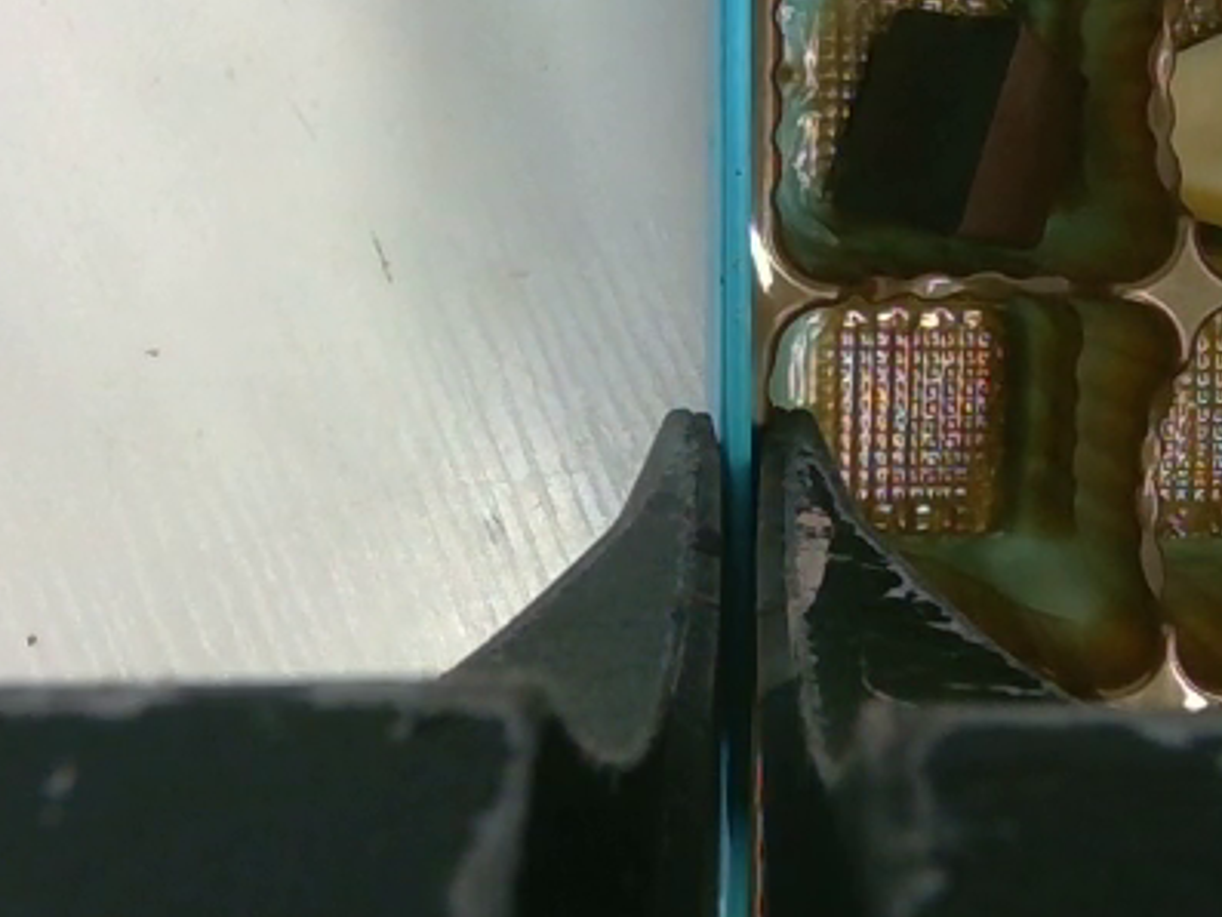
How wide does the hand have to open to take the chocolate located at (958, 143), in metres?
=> 0.033 metres
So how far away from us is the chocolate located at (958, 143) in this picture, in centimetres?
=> 18.8 centimetres
